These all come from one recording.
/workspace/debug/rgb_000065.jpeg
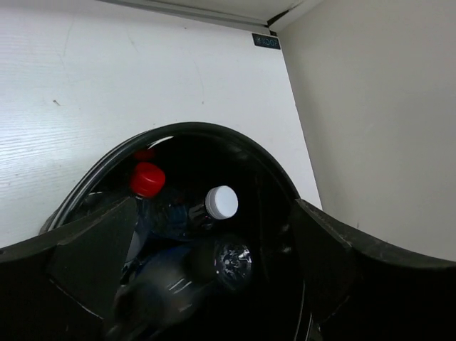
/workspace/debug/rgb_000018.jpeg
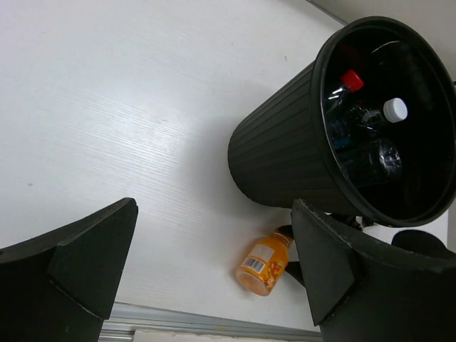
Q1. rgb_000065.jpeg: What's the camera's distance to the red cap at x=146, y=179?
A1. Its depth is about 25.5 centimeters.

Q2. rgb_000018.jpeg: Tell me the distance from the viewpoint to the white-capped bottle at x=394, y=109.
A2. 36.4 centimeters or so.

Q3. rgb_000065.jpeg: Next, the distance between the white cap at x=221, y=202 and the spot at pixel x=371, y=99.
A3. That's roughly 59.5 centimeters.

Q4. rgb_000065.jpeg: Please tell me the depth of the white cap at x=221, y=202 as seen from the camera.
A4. Around 26.5 centimeters.

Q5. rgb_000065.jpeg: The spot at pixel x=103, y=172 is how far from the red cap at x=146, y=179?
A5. About 8.9 centimeters, straight-line.

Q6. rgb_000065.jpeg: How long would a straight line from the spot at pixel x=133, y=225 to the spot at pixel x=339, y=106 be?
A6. My estimate is 72.8 centimeters.

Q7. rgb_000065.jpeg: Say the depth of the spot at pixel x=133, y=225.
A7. 14.7 centimeters.

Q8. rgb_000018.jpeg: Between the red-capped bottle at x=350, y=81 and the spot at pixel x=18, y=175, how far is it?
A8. Close to 48.3 centimeters.

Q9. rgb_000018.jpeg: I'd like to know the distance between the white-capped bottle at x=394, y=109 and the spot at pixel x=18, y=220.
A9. Somewhere around 52.7 centimeters.

